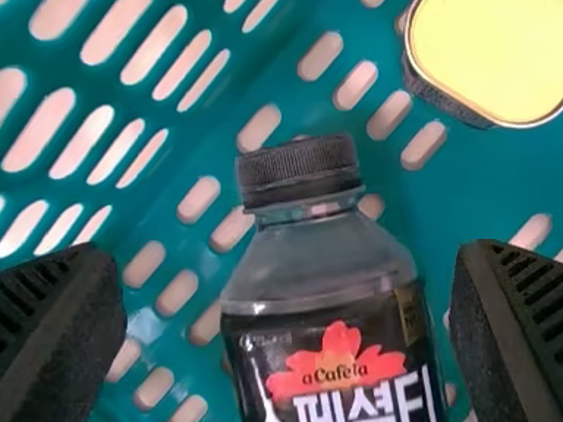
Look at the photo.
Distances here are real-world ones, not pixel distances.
I want to know how far point [276, 362] is from point [28, 194]. Roughly is fine. -> roughly 8 cm
Estimate how far point [552, 173] lies from point [508, 198] in the physical scene. Roughly is fine. -> That's roughly 2 cm.
Guess how far point [508, 198] is from the lens. Roughly is fine. -> I'd say 22 cm.
How far would I have to move to get from point [238, 301] to point [176, 62] in a straight line? Roughly is fine. -> Roughly 7 cm.
distance camera point [176, 62]
Roughly is fine. -> Estimated at 17 cm.
